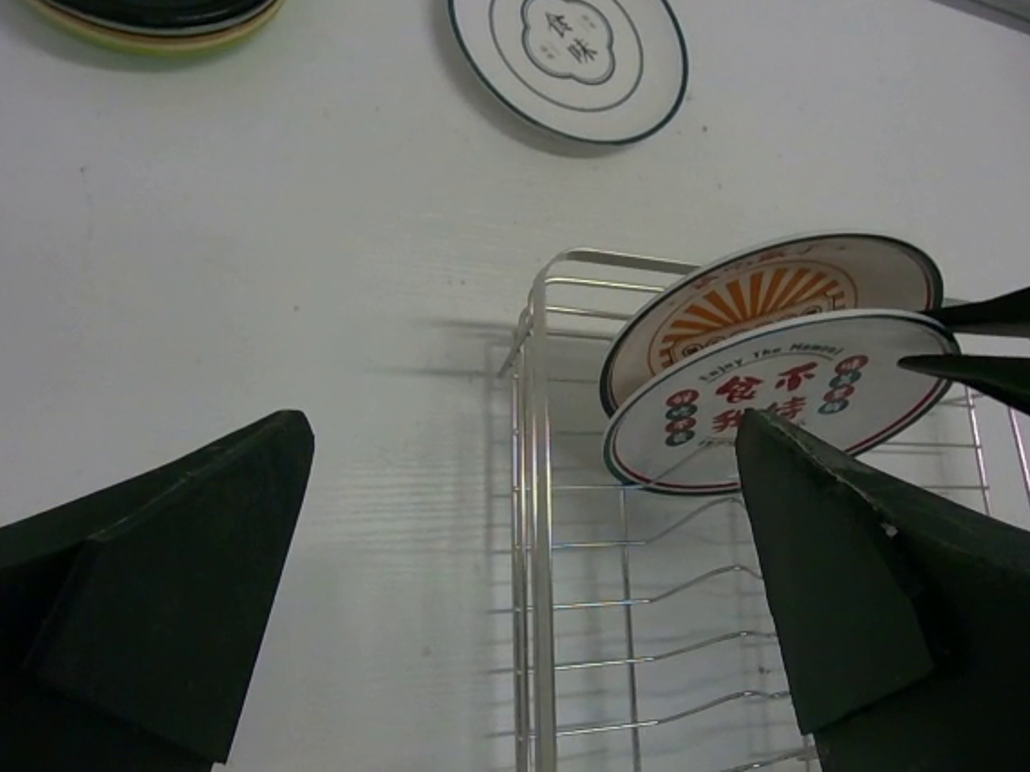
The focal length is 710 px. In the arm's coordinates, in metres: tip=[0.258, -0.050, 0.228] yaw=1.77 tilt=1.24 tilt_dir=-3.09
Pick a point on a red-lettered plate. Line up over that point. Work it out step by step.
Red-lettered plate: pixel (824, 373)
Going straight down, the gripper lands at: (359, 518)
Gap right in the image ≈ 0.203 m
Gap up in the image ≈ 0.067 m
Image right, in the arm's axes = (cos(yaw), sin(yaw)) = (cos(1.77), sin(1.77)) = (-0.198, 0.980)
Image up, in the arm's axes = (-sin(yaw), cos(yaw)) = (-0.980, -0.198)
Move = gap right · image right + gap up · image up = 0.203 · (-0.198, 0.980) + 0.067 · (-0.980, -0.198) = (-0.106, 0.186) m
Target = tip + move = (0.258, -0.050) + (-0.106, 0.186) = (0.152, 0.136) m
Distance to move = √((-0.106)² + 0.186²) = 0.214 m
Lined up before moving (within 0.02 m)? 0.214 ≥ 0.02, so no
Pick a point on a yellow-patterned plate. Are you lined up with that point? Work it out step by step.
Yellow-patterned plate: pixel (801, 275)
Going straight down, the gripper lands at: (359, 518)
Gap right in the image ≈ 0.169 m
Gap up in the image ≈ 0.101 m
Image right, in the arm's axes = (cos(yaw), sin(yaw)) = (cos(1.77), sin(1.77)) = (-0.198, 0.980)
Image up, in the arm's axes = (-sin(yaw), cos(yaw)) = (-0.980, -0.198)
Move = gap right · image right + gap up · image up = 0.169 · (-0.198, 0.980) + 0.101 · (-0.980, -0.198) = (-0.132, 0.146) m
Target = tip + move = (0.258, -0.050) + (-0.132, 0.146) = (0.126, 0.096) m
Distance to move = √((-0.132)² + 0.146²) = 0.197 m
Lined up (within 0.02 m)? 0.197 ≥ 0.02, so no
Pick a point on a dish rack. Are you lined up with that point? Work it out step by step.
Dish rack: pixel (647, 664)
Going straight down, the gripper lands at: (359, 518)
Gap right in the image ≈ 0.161 m
Gap up in the image ≈ -0.073 m
Image right, in the arm's axes = (cos(yaw), sin(yaw)) = (cos(1.77), sin(1.77)) = (-0.198, 0.980)
Image up, in the arm's axes = (-sin(yaw), cos(yaw)) = (-0.980, -0.198)
Move = gap right · image right + gap up · image up = 0.161 · (-0.198, 0.980) + (-0.073) · (-0.980, -0.198) = (0.040, 0.172) m
Target = tip + move = (0.258, -0.050) + (0.040, 0.172) = (0.298, 0.122) m
Distance to move = √(0.040² + 0.172²) = 0.177 m
Lined up (within 0.02 m)? 0.177 ≥ 0.02, so no
